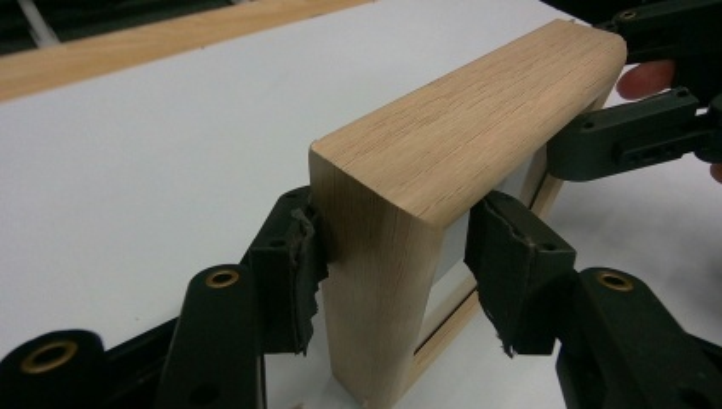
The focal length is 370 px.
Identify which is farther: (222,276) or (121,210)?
(121,210)

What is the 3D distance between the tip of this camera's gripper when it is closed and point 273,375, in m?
0.095

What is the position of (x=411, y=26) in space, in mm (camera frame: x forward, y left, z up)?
(388, -53, 188)

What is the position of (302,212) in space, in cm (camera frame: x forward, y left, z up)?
(8.8, 1.4, -0.2)

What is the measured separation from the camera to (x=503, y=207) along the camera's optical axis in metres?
0.083

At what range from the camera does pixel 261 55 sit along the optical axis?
317 mm

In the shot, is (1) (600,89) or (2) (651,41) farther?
(2) (651,41)

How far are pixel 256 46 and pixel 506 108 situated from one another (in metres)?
0.294

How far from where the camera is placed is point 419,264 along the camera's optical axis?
7.7 centimetres

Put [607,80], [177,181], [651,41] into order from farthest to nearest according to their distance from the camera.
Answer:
[177,181], [651,41], [607,80]

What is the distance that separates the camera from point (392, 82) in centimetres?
31.6

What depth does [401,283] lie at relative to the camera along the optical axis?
81 millimetres

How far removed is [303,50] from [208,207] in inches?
7.37

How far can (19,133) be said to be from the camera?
229 mm

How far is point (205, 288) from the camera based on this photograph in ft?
0.219

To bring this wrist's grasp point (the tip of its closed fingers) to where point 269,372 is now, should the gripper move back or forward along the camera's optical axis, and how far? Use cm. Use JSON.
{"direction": "forward", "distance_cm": 4.8}

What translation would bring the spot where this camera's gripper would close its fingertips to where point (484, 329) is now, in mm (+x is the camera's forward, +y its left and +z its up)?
(73, -53, -56)

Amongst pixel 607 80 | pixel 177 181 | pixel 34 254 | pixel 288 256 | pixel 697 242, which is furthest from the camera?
pixel 697 242

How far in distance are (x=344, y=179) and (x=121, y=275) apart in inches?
6.34

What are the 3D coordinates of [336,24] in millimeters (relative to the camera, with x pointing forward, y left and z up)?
(369, 25, 180)

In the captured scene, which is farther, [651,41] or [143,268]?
[143,268]

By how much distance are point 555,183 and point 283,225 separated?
5.53 inches

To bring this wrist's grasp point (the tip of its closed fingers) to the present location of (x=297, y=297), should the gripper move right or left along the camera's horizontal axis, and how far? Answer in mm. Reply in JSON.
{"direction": "left", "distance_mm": 22}

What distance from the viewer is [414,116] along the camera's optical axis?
0.084 m

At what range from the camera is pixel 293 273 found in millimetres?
72

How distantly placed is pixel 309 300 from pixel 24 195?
214 mm

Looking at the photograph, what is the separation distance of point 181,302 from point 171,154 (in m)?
0.104
